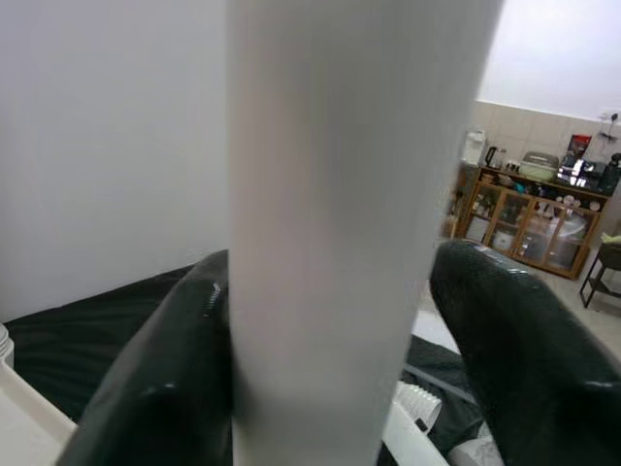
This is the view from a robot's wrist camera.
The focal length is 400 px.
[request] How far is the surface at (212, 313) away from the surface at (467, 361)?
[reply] 4.9 centimetres
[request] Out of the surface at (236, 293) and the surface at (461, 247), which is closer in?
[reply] the surface at (236, 293)
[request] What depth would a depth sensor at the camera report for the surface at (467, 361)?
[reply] 7.6 centimetres
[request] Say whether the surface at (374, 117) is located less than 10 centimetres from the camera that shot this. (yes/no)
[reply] yes
